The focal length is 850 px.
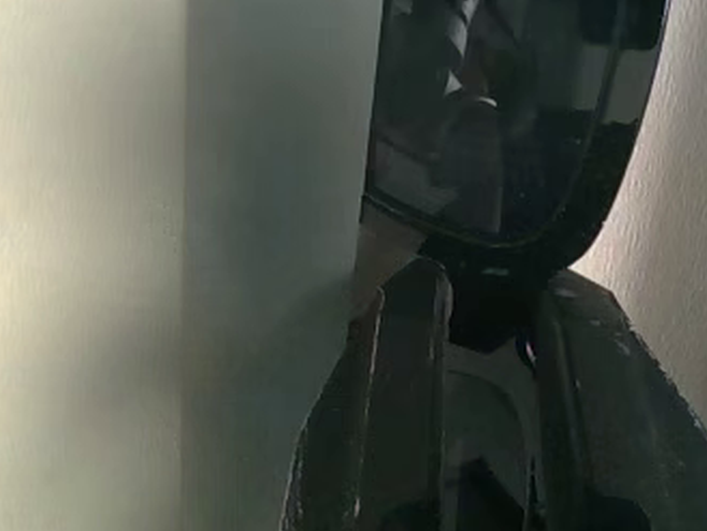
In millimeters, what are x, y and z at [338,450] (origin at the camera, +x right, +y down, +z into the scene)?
(-1, 19, 89)

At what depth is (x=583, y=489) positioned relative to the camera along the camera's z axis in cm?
8.0

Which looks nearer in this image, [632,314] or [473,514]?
[473,514]

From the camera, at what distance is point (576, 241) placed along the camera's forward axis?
0.117 metres

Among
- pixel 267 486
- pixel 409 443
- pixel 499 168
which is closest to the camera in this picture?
pixel 409 443

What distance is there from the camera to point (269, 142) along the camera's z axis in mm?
115

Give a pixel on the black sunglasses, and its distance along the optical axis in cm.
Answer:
[529,29], 10.9 cm

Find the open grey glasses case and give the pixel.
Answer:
(271, 72)

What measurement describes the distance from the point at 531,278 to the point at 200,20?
0.060 m

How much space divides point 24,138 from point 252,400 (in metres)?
0.051

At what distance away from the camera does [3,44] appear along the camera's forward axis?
118 millimetres

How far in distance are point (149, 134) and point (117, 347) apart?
0.037 m

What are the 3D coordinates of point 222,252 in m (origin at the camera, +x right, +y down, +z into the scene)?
(-0.019, -0.002, 0.128)

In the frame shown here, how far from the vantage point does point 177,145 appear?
0.132 meters

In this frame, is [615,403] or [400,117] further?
[400,117]

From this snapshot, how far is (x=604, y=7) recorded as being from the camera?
0.105 meters

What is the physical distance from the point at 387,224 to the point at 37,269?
0.055 meters

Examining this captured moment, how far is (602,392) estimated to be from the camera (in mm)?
92

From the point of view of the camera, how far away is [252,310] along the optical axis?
0.413 ft
